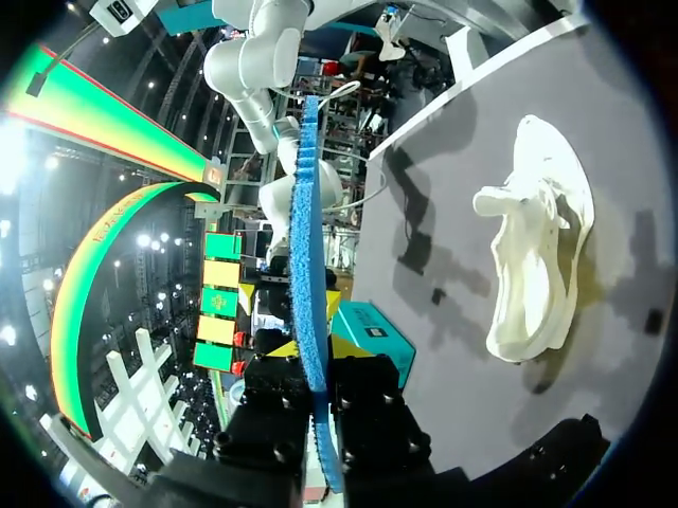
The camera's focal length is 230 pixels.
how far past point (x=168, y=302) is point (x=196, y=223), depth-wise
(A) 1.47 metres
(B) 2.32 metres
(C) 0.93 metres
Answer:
(C) 0.93 metres
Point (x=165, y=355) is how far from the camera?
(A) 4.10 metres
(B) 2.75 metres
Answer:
(A) 4.10 metres
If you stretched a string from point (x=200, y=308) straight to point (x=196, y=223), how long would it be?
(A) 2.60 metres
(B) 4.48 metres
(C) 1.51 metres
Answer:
(A) 2.60 metres
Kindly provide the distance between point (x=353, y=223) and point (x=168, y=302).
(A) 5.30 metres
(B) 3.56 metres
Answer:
(A) 5.30 metres
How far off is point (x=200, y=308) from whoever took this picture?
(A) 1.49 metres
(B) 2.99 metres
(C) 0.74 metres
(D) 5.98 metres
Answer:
(D) 5.98 metres
